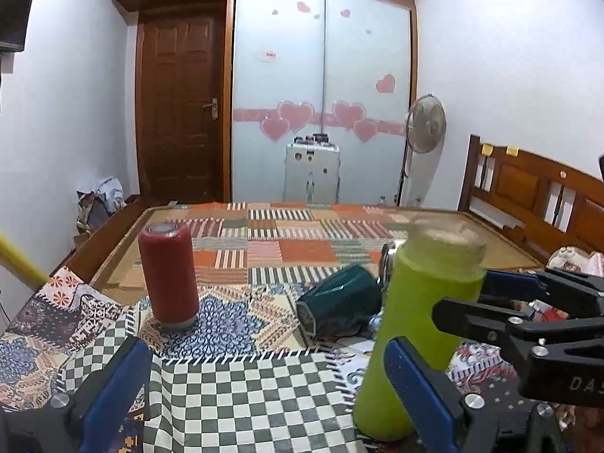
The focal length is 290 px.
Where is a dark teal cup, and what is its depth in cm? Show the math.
Position in the image: (336, 305)
Edge pixels: (303, 331), (378, 281)
Size in the image = sqrt((378 - 303)^2 + (331 - 281)^2) = 90 px
Actual size ≈ 10.1 cm
Distance = focal length * actual size / size in the image = 290 * 10.1 / 90 = 32.5 cm
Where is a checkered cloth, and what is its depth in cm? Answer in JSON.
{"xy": [248, 425], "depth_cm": 21.7}
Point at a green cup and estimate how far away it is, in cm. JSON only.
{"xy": [418, 330], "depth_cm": 14.4}
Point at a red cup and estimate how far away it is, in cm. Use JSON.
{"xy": [168, 278], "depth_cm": 29.4}
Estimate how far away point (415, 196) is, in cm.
215.0
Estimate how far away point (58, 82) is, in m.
1.12
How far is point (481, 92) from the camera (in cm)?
119.9
